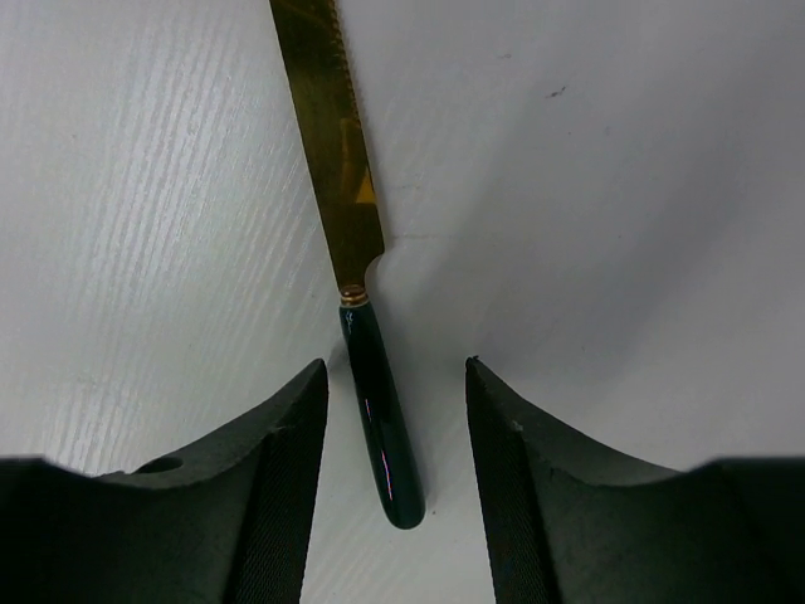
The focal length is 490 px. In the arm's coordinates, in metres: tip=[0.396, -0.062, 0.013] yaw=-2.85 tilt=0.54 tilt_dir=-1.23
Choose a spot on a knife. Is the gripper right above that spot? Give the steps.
Knife: at (356, 238)
Where the gripper would land: (393, 370)
Error right in the picture ≈ -0.011 m
Error up in the picture ≈ 0.040 m
Picture right, in the arm's axes = (cos(yaw), sin(yaw)) = (cos(-2.85), sin(-2.85)) = (-0.958, -0.287)
Picture up, in the arm's axes = (-sin(yaw), cos(yaw)) = (0.287, -0.958)
Move = error right · picture right + error up · picture up = -0.011 · (-0.958, -0.287) + 0.040 · (0.287, -0.958) = (0.022, -0.035) m
Target = tip + move = (0.396, -0.062) + (0.022, -0.035) = (0.418, -0.097) m
Length of the move = √(0.022² + (-0.035)²) = 0.041 m
Lined up (within 0.02 m)? 0.041 ≥ 0.02, so no
